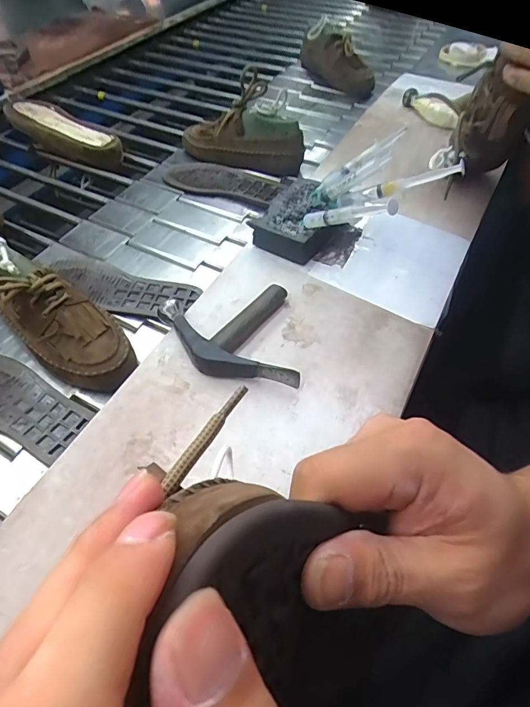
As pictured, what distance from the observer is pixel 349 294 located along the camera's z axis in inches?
19.13

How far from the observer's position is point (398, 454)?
156mm

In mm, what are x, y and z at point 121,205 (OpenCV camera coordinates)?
(-236, -243, 701)

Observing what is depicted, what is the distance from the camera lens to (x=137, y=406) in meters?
0.401

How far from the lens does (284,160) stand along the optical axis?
735mm

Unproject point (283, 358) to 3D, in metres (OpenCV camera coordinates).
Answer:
(0.019, 0.005, 0.432)

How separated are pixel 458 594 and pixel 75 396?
1.422 ft

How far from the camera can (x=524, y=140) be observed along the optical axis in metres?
0.584

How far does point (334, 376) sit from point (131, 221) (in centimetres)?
44.4

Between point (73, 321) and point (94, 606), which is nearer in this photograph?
point (94, 606)

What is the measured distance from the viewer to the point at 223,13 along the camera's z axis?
4.612 feet

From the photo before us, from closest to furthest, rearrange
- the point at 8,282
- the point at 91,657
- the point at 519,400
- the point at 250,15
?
1. the point at 91,657
2. the point at 8,282
3. the point at 519,400
4. the point at 250,15

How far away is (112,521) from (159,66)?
4.110 feet

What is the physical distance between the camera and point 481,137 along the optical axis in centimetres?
51.9

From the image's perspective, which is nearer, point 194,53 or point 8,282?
point 8,282

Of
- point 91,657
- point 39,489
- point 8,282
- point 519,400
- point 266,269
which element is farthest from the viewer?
point 519,400

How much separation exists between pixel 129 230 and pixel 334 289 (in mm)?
355

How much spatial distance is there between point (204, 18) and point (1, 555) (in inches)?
65.29

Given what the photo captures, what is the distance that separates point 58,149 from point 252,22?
3.246 feet

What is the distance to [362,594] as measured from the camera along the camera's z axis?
0.143 m

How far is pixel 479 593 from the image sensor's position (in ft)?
0.493

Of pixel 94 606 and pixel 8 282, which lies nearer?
pixel 94 606

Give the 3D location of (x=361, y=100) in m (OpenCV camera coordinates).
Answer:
(0.209, -0.546, 0.922)
